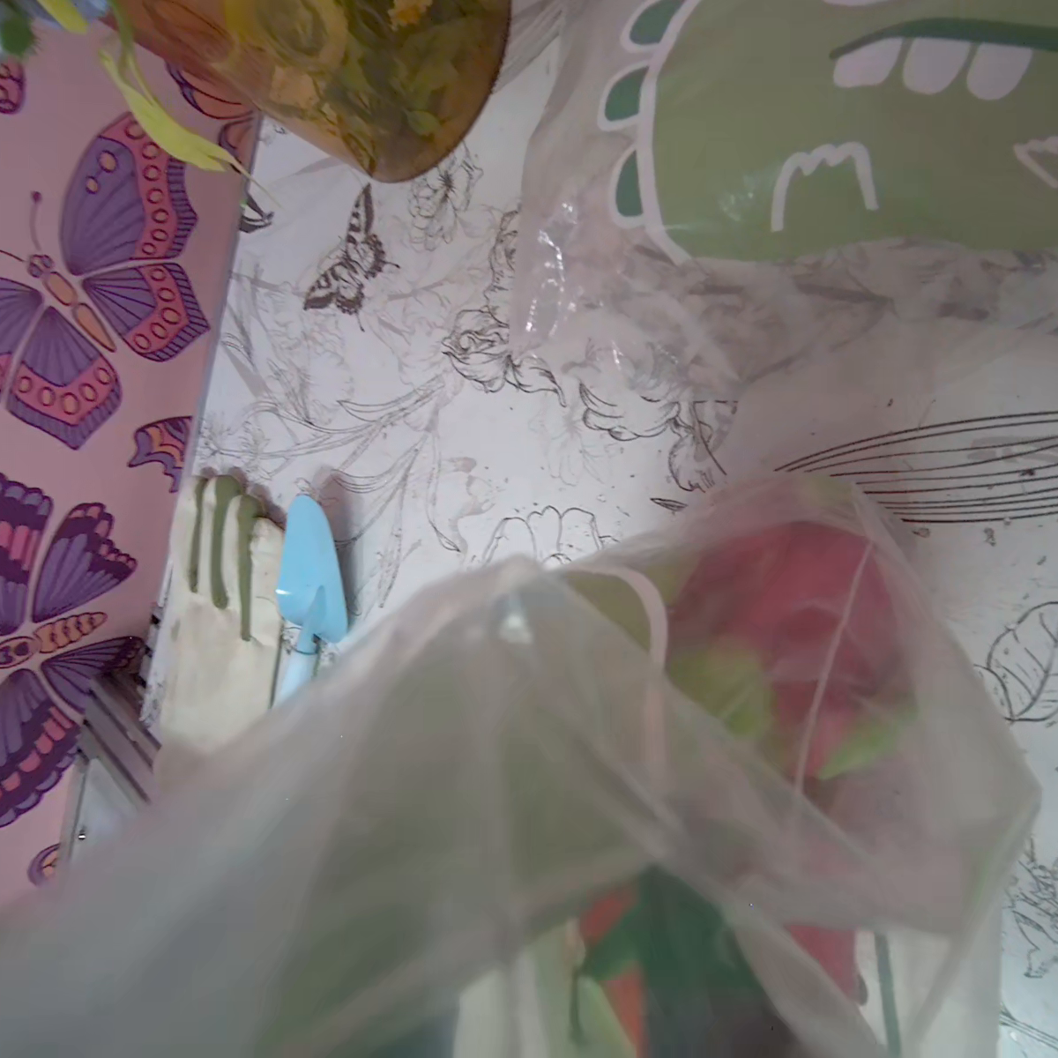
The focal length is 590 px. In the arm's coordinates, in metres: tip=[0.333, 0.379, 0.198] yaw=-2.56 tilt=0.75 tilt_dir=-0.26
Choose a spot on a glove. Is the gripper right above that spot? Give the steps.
Glove: at (219, 588)
Going straight down, the gripper lands at: (785, 676)
Offset right in the picture ≈ -0.396 m
Offset up in the picture ≈ 0.024 m
Picture right, in the arm's axes = (cos(yaw), sin(yaw)) = (cos(-2.56), sin(-2.56)) = (-0.836, -0.549)
Picture up, in the arm's axes = (-sin(yaw), cos(yaw)) = (0.549, -0.836)
Move = offset right × picture right + offset up × picture up = -0.396 × (-0.836, -0.549) + 0.024 × (0.549, -0.836) = (0.344, 0.197) m
Target = tip + move = (0.333, 0.379) + (0.344, 0.197) = (0.677, 0.576) m
Distance to move = √(0.344² + 0.197²) = 0.396 m
Lined up (within 0.02 m)? 0.396 ≥ 0.02, so no
